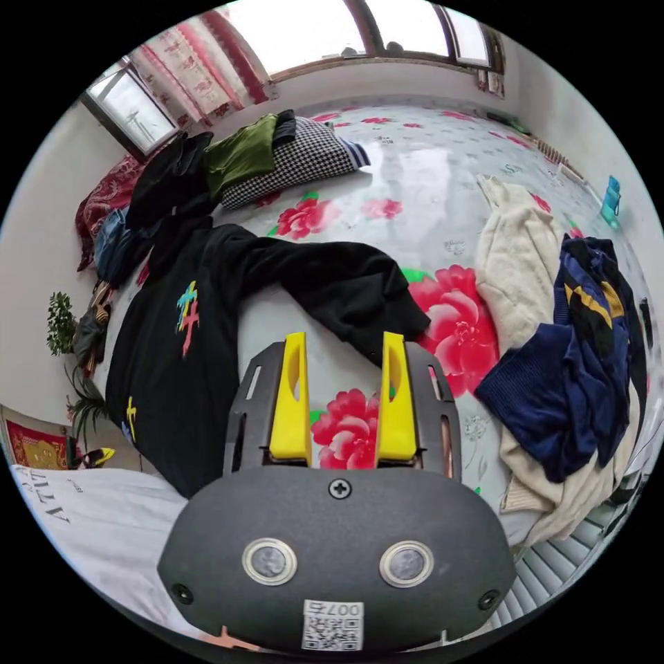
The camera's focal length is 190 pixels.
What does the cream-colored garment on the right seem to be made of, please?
It seems to be made of a soft knitted fabric.
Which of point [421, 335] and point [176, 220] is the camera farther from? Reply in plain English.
Ranking point [421, 335] and point [176, 220] by depth, the farther comes out as point [176, 220].
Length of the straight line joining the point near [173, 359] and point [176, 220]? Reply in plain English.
As the crow flies, the point near [173, 359] to point [176, 220] is 0.536 m.
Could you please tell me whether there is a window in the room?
Yes, there is a window at the back of the room.
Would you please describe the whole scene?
A gripper with yellow fingers is held over a pale, shiny surface decorated with large flowers. Various clothes are spread around it, including a black long-sleeved top on the left and cream and navy knitwear on the right. Curtains, windows and some green plants can be seen around the edges of the room.
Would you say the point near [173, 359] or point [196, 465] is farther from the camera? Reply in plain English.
Of the point near [173, 359] and point [196, 465], the one with the larger depth is the point near [173, 359].
